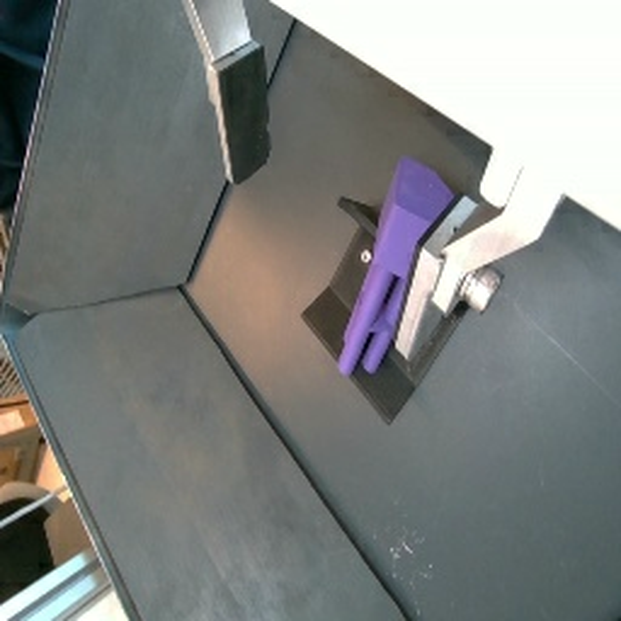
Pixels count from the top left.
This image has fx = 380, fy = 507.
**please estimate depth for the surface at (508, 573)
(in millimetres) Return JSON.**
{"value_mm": 342}

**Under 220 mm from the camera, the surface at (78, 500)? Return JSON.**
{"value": false}

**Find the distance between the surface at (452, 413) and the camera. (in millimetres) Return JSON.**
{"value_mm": 358}

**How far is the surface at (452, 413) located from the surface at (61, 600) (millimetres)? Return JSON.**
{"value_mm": 438}

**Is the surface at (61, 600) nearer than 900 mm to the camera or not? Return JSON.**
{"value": true}

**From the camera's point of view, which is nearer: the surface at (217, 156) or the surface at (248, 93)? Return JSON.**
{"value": "surface at (248, 93)"}

